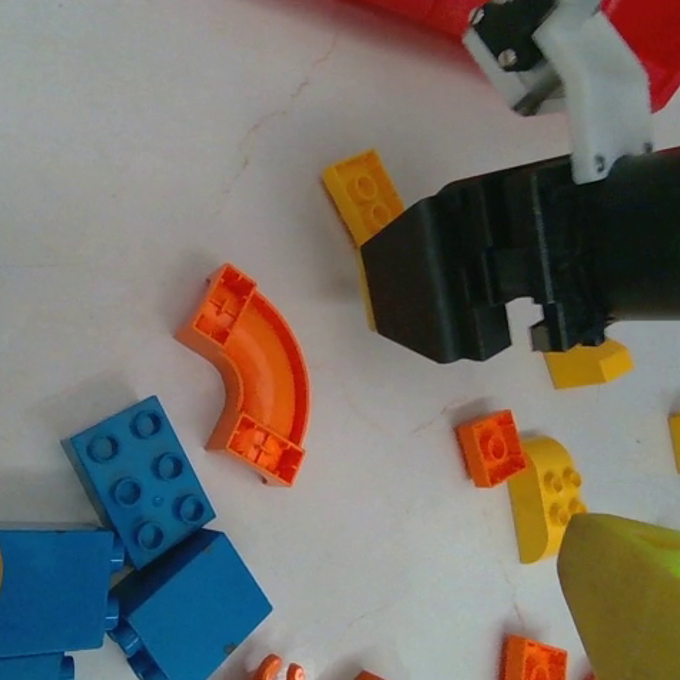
Operator: Direction check: does moving the blue brick @ column 142, row 473 to the orange arch @ column 256, row 377 mean going left or right in the image?
(A) left (B) right
Robot: (B) right
Operator: Is a finger opening of 2.9 in wide enough for the blue brick @ column 142, row 473?
(A) Yes (B) No
Robot: (A) Yes
